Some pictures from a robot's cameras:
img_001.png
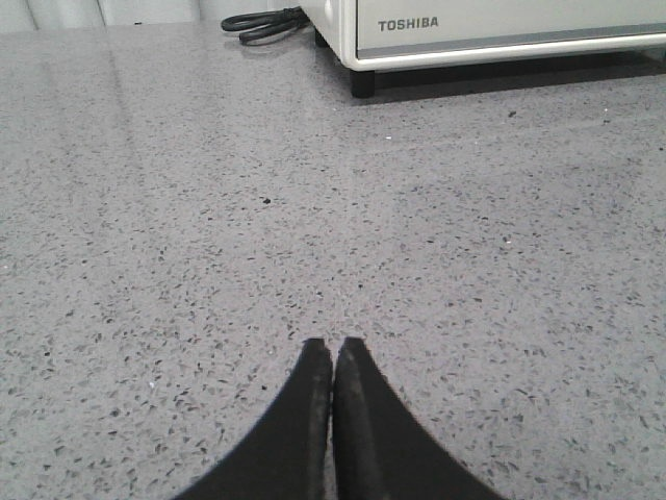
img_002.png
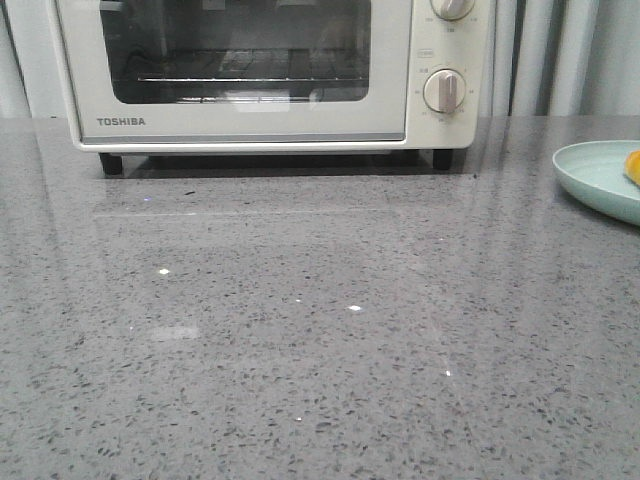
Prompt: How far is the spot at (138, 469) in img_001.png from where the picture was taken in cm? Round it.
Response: 15cm

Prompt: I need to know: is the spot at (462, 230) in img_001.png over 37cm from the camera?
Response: nope

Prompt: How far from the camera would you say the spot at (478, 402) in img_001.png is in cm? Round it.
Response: 16cm

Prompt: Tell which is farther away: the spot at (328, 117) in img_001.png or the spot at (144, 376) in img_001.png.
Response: the spot at (328, 117) in img_001.png

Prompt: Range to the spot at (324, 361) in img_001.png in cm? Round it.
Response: 10cm

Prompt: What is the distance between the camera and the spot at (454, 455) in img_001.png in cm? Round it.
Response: 15cm

